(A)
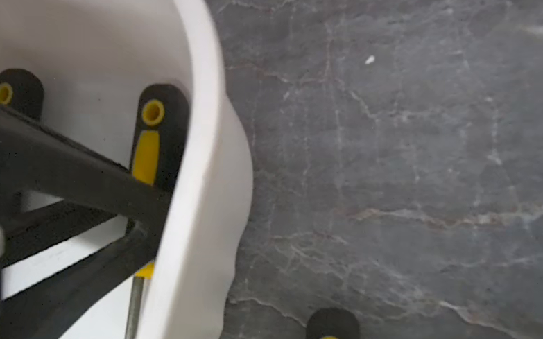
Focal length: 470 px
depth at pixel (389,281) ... 139 mm
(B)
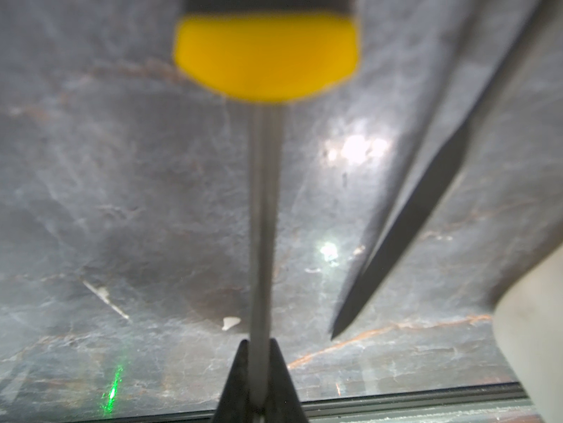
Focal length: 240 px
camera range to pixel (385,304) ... 97 mm
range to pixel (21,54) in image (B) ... 31 mm
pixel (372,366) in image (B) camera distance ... 147 mm
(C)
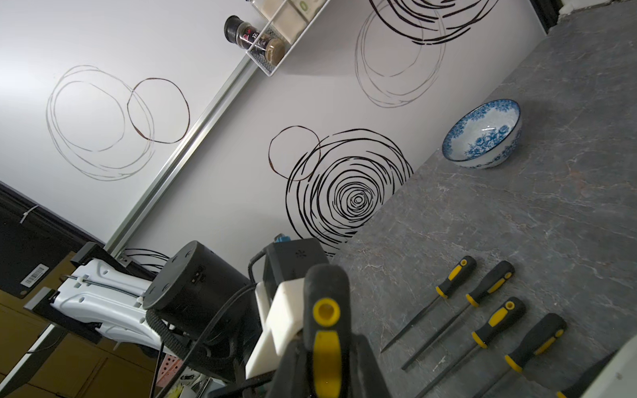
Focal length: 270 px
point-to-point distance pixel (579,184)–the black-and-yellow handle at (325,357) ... 387 mm
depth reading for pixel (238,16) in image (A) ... 176 mm
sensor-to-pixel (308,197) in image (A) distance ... 152 mm
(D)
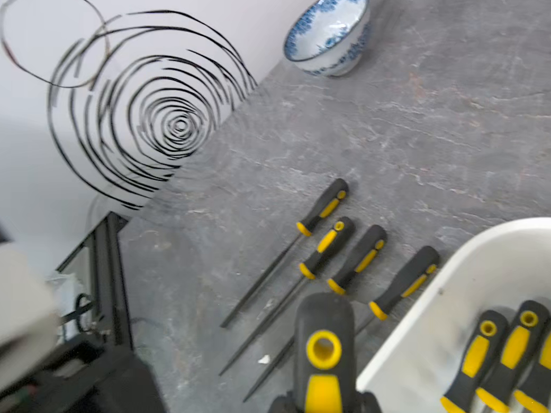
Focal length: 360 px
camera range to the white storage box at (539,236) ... 166 mm
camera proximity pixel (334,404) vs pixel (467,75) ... pixel (334,404)
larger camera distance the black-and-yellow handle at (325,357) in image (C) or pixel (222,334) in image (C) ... pixel (222,334) in image (C)
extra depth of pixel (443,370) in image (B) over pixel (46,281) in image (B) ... 104 mm
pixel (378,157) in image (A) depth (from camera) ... 150 mm
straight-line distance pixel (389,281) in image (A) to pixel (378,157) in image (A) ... 36 mm
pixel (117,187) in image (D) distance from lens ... 643 mm
